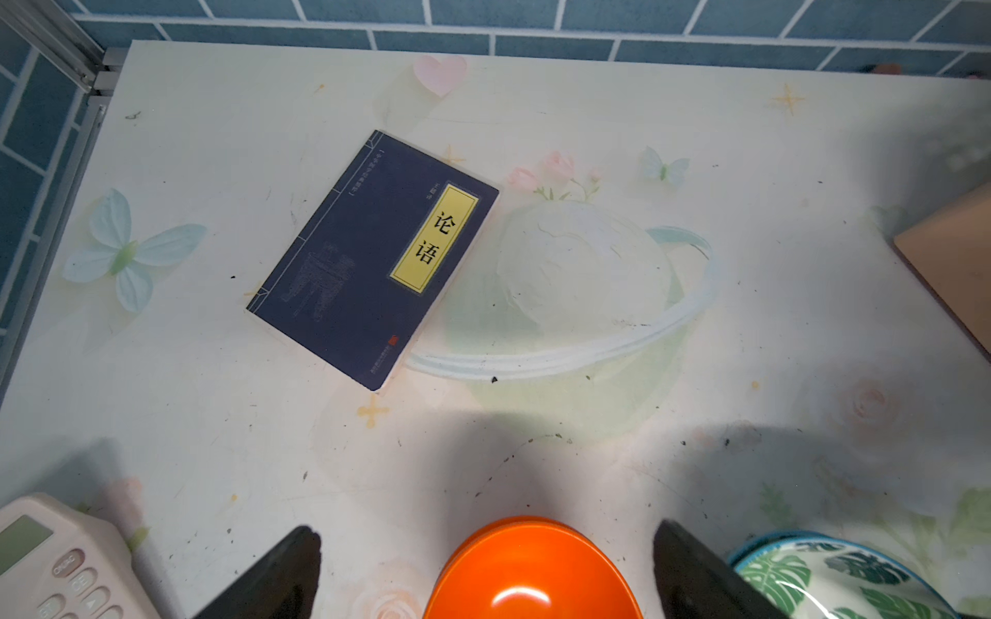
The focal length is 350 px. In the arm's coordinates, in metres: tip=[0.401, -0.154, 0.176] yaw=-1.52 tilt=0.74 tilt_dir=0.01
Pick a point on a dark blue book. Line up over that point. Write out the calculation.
Dark blue book: at (349, 293)
Where the gripper would land: (479, 464)
Gap right in the image ≈ -0.103 m
Gap up in the image ≈ 0.119 m
Image right, in the arm's axes = (cos(yaw), sin(yaw)) = (cos(-1.52), sin(-1.52)) = (0.051, -0.999)
Image up, in the arm's axes = (-sin(yaw), cos(yaw)) = (0.999, 0.051)
Move = gap right · image right + gap up · image up = -0.103 · (0.051, -0.999) + 0.119 · (0.999, 0.051) = (0.114, 0.109) m
Goal = tip + move = (0.401, -0.154) + (0.114, 0.109) = (0.515, -0.045) m
Distance to move = √(0.114² + 0.109²) = 0.158 m
Lined up to begin with (within 0.02 m)? 0.158 ≥ 0.02, so no
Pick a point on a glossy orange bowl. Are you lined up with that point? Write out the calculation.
Glossy orange bowl: at (528, 568)
Where the gripper would land: (479, 464)
Gap right in the image ≈ 0.029 m
Gap up in the image ≈ -0.055 m
Image right, in the arm's axes = (cos(yaw), sin(yaw)) = (cos(-1.52), sin(-1.52)) = (0.051, -0.999)
Image up, in the arm's axes = (-sin(yaw), cos(yaw)) = (0.999, 0.051)
Move = gap right · image right + gap up · image up = 0.029 · (0.051, -0.999) + (-0.055) · (0.999, 0.051) = (-0.053, -0.032) m
Goal = tip + move = (0.401, -0.154) + (-0.053, -0.032) = (0.348, -0.186) m
Distance to move = √((-0.053)² + (-0.032)²) = 0.062 m
Lined up (within 0.02 m)? 0.062 ≥ 0.02, so no
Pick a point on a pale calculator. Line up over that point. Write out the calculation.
Pale calculator: at (77, 587)
Where the gripper would land: (479, 464)
Gap right in the image ≈ -0.252 m
Gap up in the image ≈ -0.065 m
Image right, in the arm's axes = (cos(yaw), sin(yaw)) = (cos(-1.52), sin(-1.52)) = (0.051, -0.999)
Image up, in the arm's axes = (-sin(yaw), cos(yaw)) = (0.999, 0.051)
Move = gap right · image right + gap up · image up = -0.252 · (0.051, -0.999) + (-0.065) · (0.999, 0.051) = (-0.078, 0.248) m
Goal = tip + move = (0.401, -0.154) + (-0.078, 0.248) = (0.323, 0.094) m
Distance to move = √((-0.078)² + 0.248²) = 0.260 m
Lined up to begin with (within 0.02 m)? 0.260 ≥ 0.02, so no
